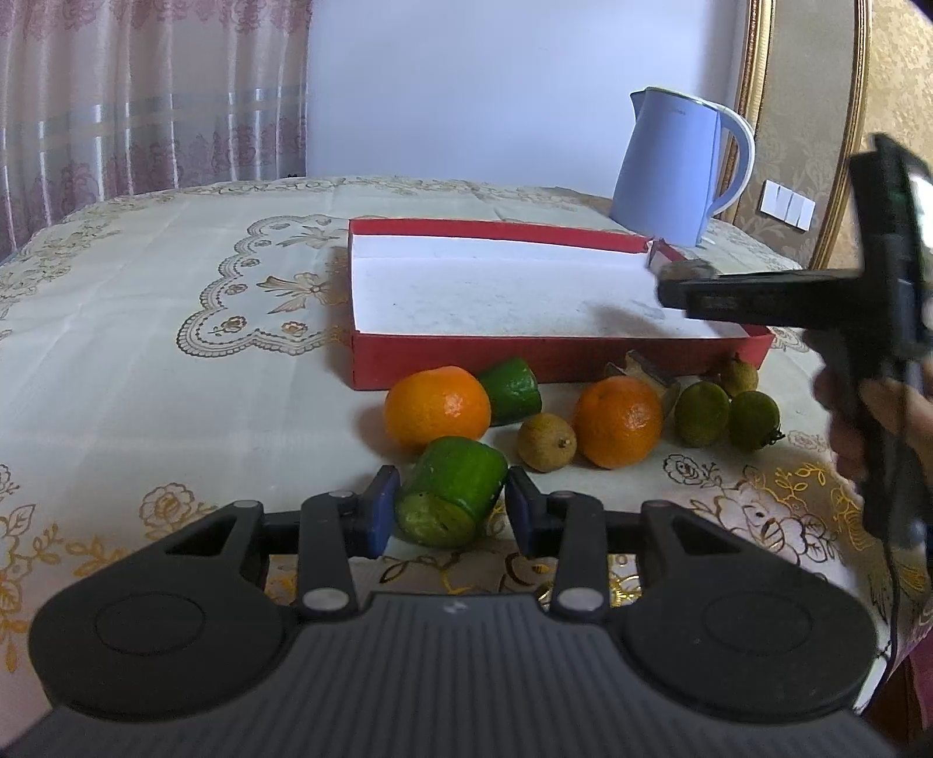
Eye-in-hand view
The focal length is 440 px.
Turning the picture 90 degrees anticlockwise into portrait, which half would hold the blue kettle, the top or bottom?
top
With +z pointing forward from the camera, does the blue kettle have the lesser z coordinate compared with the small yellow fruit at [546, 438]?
no
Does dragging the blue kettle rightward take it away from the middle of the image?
yes
